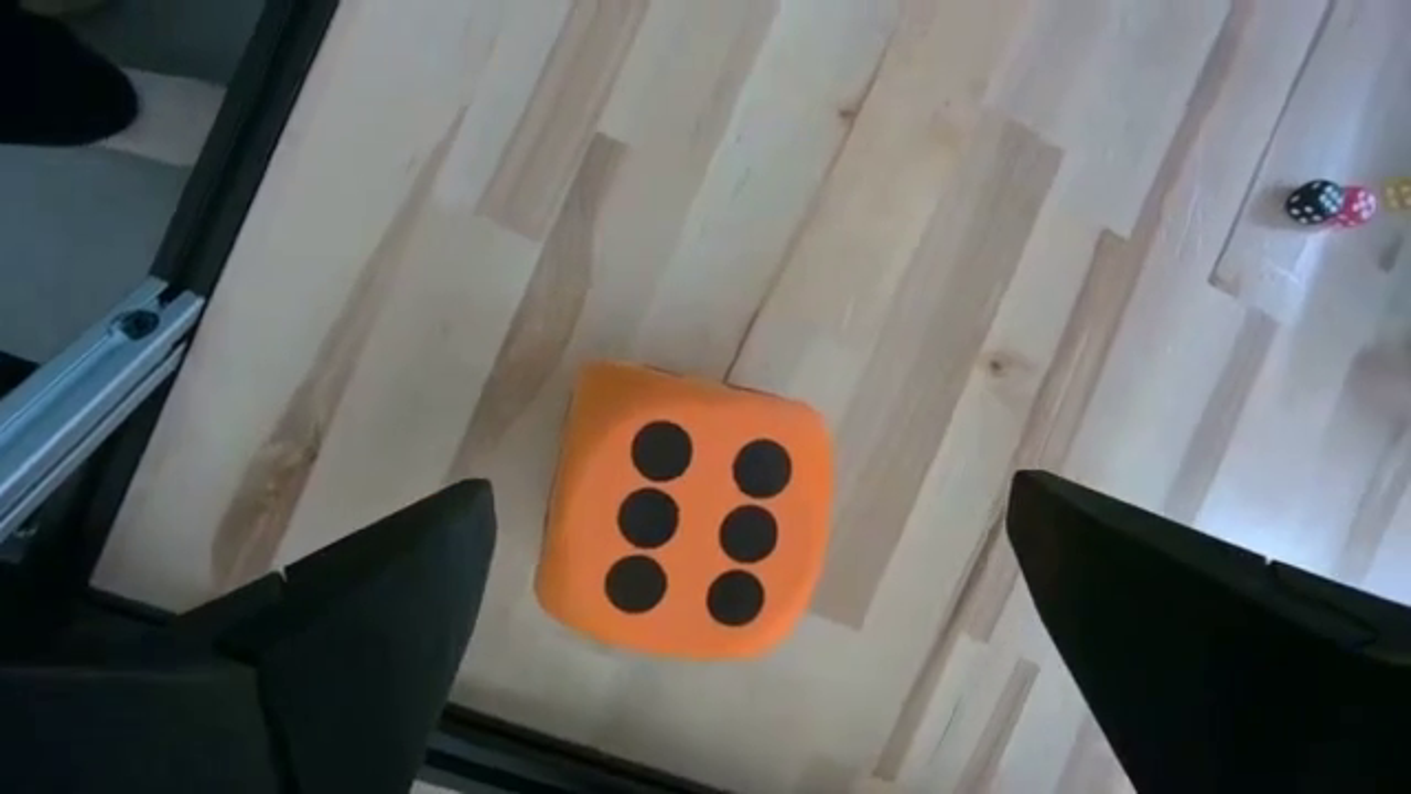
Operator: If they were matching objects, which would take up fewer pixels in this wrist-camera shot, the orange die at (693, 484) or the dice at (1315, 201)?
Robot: The dice
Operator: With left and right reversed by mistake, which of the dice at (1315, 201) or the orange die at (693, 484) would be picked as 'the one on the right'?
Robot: The orange die
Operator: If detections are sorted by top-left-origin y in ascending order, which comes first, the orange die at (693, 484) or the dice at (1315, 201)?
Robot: The dice
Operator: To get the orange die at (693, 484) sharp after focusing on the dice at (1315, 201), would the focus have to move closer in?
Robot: Yes
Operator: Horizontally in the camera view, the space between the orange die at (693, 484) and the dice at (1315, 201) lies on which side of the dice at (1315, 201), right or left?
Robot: Left
